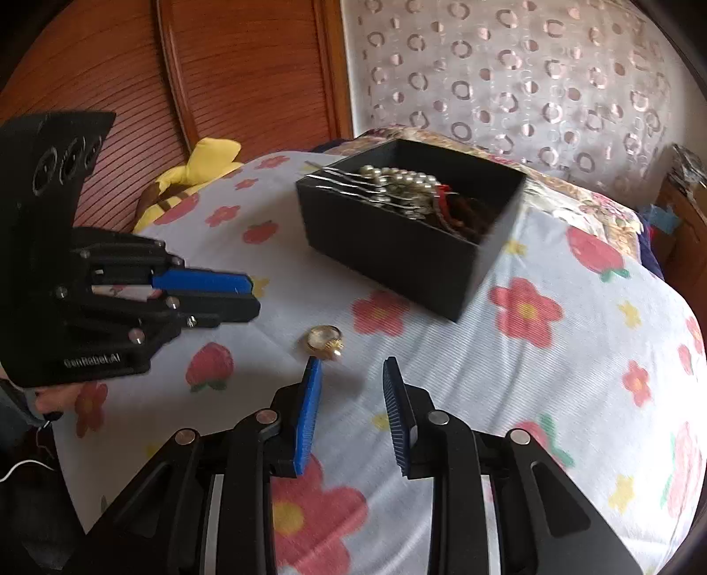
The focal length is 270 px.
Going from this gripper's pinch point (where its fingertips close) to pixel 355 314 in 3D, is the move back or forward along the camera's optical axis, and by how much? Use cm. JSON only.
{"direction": "forward", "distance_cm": 3.6}

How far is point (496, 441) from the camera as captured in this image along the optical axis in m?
0.07

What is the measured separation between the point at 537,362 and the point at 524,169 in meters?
1.20

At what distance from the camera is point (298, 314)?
0.554 feet

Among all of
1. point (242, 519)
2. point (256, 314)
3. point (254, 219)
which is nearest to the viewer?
point (242, 519)

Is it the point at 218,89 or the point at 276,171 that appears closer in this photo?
the point at 276,171

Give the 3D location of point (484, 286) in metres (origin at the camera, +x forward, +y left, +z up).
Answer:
(0.169, -0.089, 0.008)

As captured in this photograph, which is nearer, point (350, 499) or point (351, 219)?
point (350, 499)

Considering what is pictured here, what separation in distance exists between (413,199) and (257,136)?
923mm

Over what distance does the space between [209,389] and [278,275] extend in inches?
3.74

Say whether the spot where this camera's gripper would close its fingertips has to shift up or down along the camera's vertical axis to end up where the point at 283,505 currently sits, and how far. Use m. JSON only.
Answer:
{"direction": "down", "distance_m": 0.058}

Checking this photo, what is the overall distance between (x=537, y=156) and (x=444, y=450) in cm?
207.0

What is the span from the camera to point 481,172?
18.9 centimetres

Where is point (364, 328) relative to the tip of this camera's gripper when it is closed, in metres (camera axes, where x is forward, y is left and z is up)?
(0.028, -0.006, 0.019)

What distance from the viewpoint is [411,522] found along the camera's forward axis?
8.6 cm

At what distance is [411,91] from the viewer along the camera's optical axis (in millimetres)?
1547

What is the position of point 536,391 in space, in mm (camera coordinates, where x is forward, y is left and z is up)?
(117, -100, -51)

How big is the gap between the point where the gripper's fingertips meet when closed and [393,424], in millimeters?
43

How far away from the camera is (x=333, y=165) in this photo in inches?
7.31

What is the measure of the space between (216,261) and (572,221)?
999 mm

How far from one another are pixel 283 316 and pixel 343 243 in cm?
6.1

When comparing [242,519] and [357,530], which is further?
[357,530]

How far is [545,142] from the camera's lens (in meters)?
1.25

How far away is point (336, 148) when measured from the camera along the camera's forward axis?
40.94 inches

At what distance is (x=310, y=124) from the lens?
1.02 m

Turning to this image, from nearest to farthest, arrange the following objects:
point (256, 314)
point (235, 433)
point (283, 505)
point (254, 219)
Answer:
point (235, 433)
point (283, 505)
point (256, 314)
point (254, 219)

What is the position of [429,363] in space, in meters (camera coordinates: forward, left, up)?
(0.138, -0.041, -0.035)
